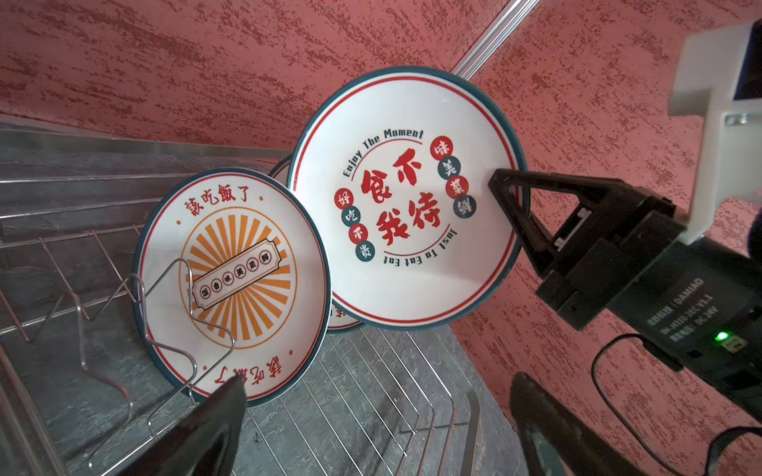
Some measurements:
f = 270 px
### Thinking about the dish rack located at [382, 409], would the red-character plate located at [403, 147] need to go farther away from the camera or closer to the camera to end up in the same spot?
Farther.

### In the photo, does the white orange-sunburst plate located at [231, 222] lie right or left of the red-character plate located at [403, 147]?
Left.

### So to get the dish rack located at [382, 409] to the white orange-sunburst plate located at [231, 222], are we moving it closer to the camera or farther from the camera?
Closer.

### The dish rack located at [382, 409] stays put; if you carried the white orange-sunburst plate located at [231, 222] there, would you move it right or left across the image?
Right.

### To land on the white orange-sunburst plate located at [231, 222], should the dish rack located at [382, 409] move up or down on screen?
Up.

